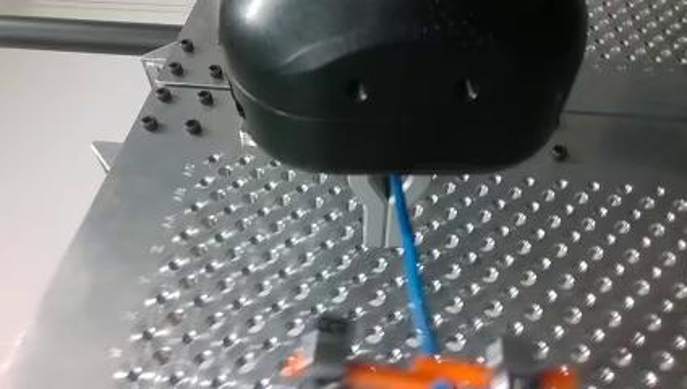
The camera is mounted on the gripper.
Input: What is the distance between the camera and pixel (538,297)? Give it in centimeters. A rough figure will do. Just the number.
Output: 26
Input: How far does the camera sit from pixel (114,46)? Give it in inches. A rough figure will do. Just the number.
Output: 18
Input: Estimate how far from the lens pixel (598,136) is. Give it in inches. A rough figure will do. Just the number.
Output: 13
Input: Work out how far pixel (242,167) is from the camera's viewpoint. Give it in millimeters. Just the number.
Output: 311
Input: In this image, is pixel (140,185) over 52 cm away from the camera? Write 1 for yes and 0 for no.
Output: 0
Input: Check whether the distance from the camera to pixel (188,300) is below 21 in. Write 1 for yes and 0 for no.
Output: 1
